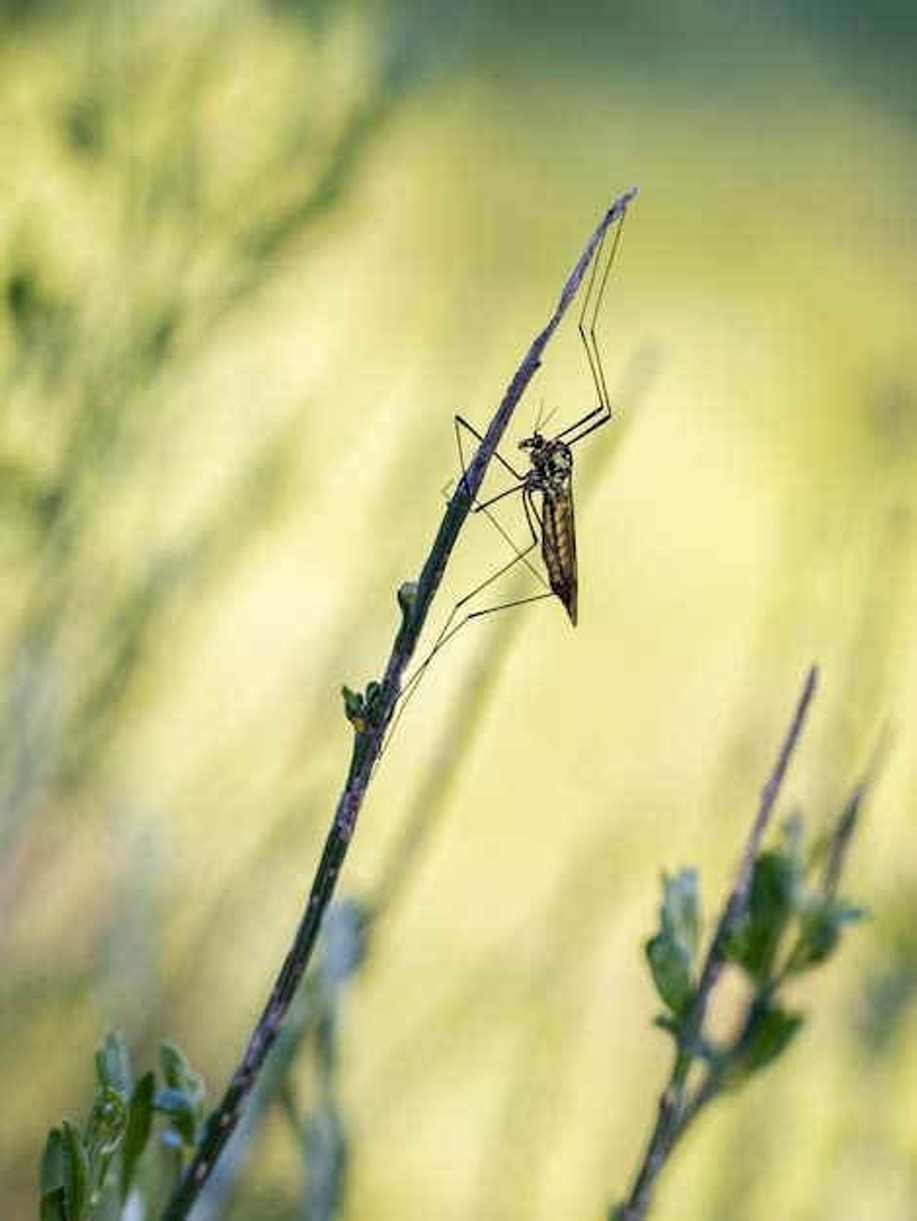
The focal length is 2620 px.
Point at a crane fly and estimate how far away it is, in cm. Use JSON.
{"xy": [541, 484], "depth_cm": 19.8}
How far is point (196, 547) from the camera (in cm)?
21.9
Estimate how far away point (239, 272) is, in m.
0.218
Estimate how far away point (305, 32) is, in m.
0.226
